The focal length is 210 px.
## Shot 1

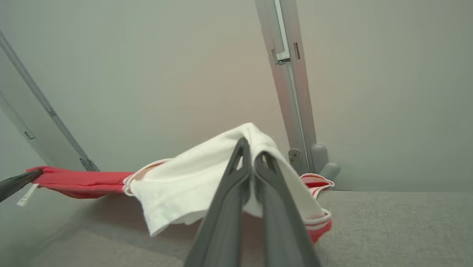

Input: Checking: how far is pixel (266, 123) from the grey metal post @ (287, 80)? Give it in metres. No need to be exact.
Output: 0.11 m.
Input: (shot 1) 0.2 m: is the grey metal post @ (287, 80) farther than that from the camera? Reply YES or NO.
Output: YES.
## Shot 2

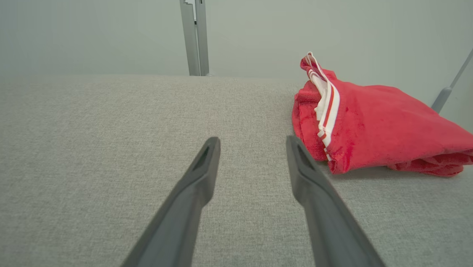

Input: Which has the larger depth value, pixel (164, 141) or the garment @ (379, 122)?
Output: Pixel (164, 141).
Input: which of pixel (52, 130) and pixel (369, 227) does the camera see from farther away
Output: Pixel (52, 130).
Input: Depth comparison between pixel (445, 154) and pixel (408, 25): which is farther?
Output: Pixel (408, 25).
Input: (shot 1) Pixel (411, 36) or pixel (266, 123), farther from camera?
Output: Pixel (266, 123).
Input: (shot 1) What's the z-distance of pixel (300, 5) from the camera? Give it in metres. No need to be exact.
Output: 0.33 m.
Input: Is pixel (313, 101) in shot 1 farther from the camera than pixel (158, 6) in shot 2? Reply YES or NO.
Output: NO.
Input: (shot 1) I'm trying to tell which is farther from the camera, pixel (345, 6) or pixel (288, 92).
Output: Pixel (288, 92).
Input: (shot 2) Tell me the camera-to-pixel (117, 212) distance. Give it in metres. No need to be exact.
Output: 0.19 m.
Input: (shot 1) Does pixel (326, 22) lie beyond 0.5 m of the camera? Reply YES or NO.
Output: NO.
